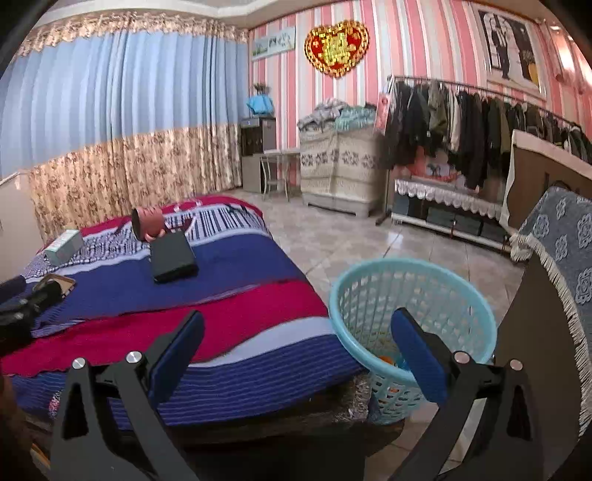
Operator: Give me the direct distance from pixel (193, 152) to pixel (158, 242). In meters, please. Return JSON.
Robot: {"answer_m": 2.543}
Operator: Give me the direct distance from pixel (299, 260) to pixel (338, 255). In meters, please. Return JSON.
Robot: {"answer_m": 0.252}
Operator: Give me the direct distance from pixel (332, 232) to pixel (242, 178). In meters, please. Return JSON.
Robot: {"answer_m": 1.857}
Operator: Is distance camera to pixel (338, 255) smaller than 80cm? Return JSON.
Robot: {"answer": false}
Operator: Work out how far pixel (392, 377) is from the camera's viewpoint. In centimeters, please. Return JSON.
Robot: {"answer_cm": 17.8}
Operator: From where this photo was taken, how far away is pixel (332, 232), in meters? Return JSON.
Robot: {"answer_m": 1.729}
